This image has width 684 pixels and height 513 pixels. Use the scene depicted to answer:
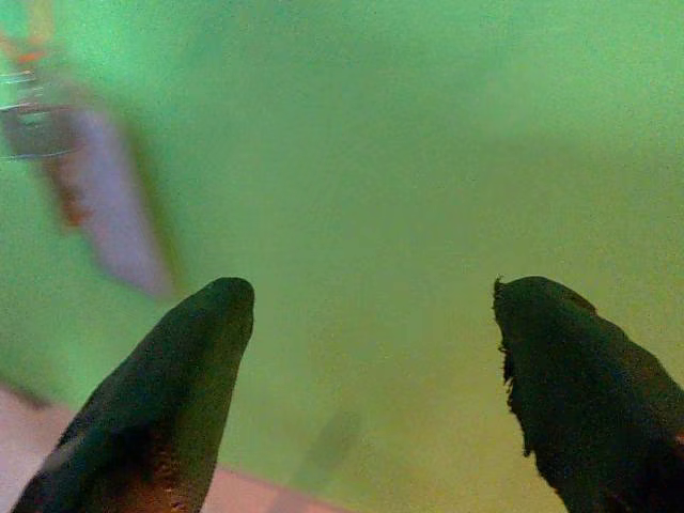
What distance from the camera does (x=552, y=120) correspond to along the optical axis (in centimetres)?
11.8

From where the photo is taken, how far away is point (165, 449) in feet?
0.20

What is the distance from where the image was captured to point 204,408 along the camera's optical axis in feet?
0.24

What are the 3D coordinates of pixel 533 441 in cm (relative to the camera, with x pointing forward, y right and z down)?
(8.2, 3.6, 3.6)

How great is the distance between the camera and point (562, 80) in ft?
0.37

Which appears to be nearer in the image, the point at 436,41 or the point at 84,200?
the point at 436,41

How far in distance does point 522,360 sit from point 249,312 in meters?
0.06

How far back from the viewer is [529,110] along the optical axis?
119 mm

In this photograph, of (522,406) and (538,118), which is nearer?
(522,406)

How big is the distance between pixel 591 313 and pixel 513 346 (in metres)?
0.02

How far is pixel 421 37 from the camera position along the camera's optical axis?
0.12 meters

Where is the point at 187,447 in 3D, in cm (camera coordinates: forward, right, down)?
(6.6, -2.4, 3.0)

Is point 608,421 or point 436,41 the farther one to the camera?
point 436,41

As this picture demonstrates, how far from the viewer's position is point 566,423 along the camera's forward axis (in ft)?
0.25

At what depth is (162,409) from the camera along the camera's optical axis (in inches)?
2.43

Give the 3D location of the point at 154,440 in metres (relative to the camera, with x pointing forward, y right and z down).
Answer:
(0.059, -0.026, 0.026)

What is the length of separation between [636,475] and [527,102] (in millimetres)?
93

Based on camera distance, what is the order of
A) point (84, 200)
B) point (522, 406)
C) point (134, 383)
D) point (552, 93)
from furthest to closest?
point (84, 200) → point (552, 93) → point (522, 406) → point (134, 383)

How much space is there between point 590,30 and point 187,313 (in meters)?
0.11

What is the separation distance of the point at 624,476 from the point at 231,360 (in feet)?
0.22

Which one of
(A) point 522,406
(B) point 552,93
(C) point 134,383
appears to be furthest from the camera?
(B) point 552,93

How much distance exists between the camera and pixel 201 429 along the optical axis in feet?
0.23
